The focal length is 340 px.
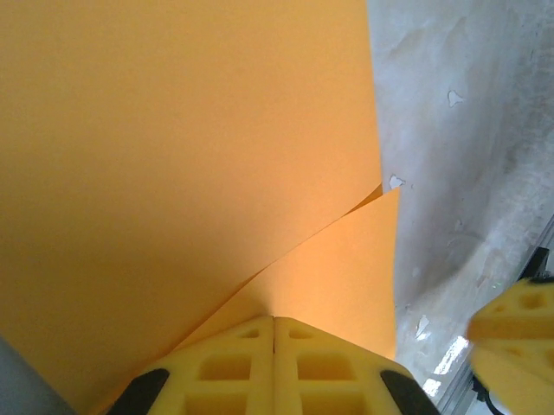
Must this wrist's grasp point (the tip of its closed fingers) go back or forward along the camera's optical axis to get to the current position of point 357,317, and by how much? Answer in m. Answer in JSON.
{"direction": "forward", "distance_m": 0.036}

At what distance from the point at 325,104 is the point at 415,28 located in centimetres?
5.1

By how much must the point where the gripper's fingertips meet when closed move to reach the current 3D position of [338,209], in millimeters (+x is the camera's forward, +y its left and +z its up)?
(11, -20, 34)

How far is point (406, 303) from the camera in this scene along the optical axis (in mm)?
161

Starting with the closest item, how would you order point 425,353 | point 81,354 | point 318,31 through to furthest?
point 81,354
point 318,31
point 425,353

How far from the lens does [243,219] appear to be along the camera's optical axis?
0.080 metres

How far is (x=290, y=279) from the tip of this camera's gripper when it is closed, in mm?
16

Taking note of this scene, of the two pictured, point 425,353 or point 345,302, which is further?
point 425,353

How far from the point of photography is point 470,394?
318mm

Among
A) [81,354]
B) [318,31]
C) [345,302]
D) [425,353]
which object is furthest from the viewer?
[425,353]

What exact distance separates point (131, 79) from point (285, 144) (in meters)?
0.039

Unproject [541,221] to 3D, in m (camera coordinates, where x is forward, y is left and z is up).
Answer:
(0.372, -0.299, -0.013)

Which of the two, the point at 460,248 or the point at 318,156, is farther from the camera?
the point at 460,248

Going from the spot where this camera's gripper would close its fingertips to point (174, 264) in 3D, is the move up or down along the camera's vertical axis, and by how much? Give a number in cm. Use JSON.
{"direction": "up", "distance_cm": 2.3}

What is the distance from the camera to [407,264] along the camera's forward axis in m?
0.150

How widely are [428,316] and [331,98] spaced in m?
0.148

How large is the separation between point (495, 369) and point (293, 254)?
10.9 cm

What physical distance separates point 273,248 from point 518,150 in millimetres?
234

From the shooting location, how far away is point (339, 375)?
0.073m

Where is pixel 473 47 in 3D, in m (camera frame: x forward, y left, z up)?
(0.146, -0.088, 0.071)

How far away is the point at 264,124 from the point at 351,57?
0.036 meters

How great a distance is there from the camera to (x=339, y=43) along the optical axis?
8.9cm

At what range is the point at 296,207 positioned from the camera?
9.2 cm

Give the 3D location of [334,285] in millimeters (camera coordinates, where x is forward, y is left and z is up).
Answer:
(113, -21, -25)

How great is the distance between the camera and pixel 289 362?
0.068 meters

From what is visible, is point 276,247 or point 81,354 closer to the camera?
point 81,354

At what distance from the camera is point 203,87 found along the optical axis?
0.215 ft
